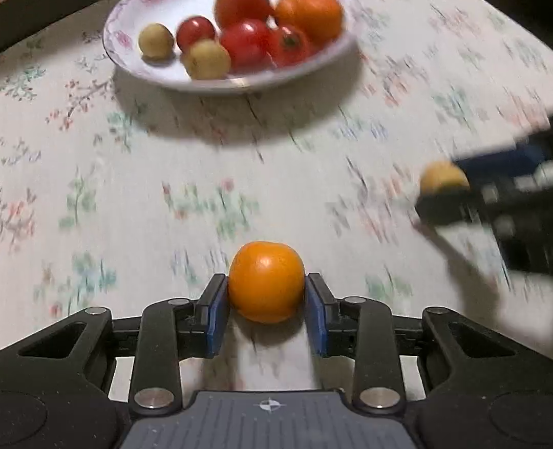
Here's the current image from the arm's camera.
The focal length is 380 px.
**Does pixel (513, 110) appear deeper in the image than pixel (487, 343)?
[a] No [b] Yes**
b

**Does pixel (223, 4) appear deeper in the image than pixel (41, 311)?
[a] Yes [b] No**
a

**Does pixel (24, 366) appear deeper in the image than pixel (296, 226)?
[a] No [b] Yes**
a

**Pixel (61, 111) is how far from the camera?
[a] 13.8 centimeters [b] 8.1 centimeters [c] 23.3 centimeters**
c

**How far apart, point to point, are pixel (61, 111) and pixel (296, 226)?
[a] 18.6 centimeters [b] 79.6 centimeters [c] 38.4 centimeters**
a

